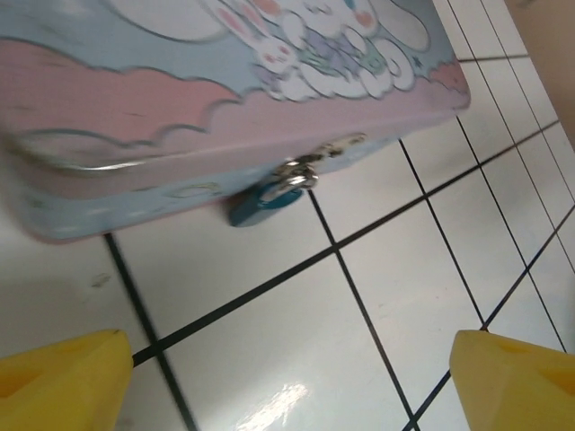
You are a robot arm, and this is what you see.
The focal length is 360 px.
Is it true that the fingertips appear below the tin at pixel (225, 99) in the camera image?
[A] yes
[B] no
A
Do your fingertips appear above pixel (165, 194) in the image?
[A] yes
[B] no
B
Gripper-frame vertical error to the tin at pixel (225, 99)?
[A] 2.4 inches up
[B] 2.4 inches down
A
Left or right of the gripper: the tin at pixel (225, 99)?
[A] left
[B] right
A
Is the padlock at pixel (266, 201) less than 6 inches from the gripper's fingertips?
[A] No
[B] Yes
B
